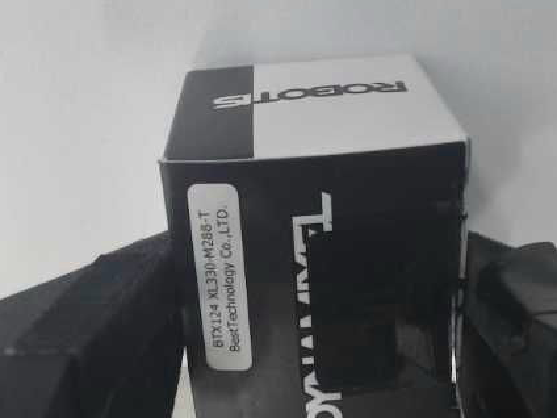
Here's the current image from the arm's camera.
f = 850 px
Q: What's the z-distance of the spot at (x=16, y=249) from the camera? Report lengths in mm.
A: That's 200mm.
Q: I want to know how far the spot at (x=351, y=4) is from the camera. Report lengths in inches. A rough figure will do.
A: Somewhere near 7in.
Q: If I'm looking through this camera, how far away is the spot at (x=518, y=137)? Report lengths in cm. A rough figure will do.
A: It's 18cm away.
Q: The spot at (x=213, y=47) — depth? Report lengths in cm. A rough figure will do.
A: The depth is 18cm.
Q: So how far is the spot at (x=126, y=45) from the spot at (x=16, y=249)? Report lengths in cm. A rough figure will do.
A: 6cm or so.
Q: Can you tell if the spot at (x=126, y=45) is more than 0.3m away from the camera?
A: no
